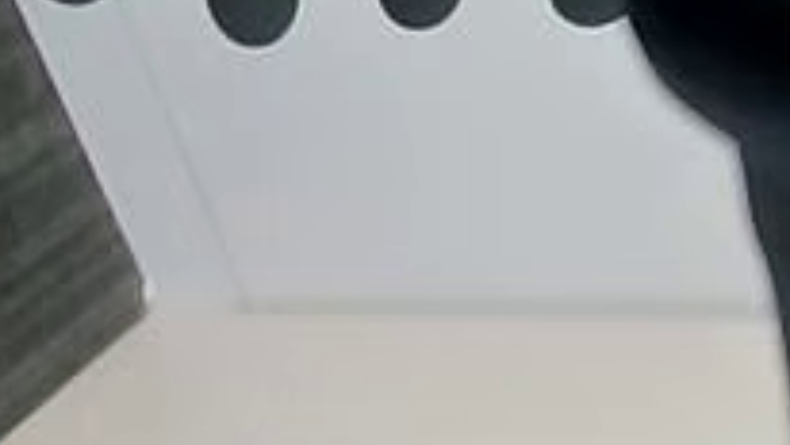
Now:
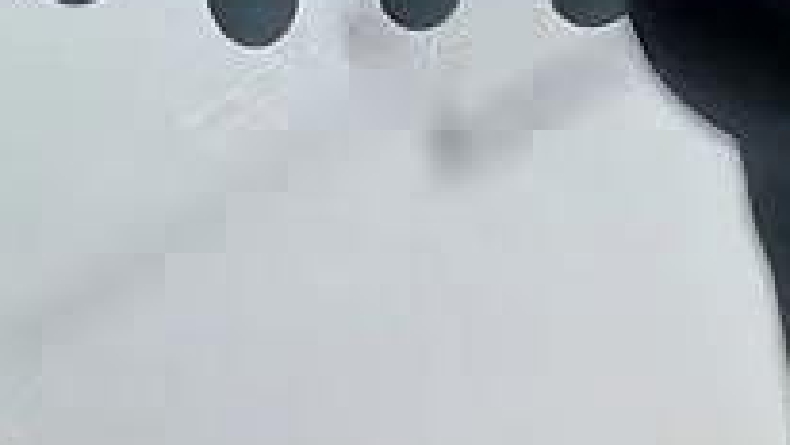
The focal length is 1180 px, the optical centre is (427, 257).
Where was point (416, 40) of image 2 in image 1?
out of view
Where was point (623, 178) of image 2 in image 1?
out of view
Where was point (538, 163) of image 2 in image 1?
out of view
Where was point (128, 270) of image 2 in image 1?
out of view
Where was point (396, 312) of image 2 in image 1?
out of view
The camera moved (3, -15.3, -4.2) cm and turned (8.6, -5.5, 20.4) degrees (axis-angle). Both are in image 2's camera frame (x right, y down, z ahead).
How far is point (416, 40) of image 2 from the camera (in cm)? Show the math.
In image 1: out of view, so can't triangulate
Depth by eye: about 53.1 cm
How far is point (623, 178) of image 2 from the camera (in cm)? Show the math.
In image 1: out of view, so can't triangulate
Depth by eye: about 53.1 cm
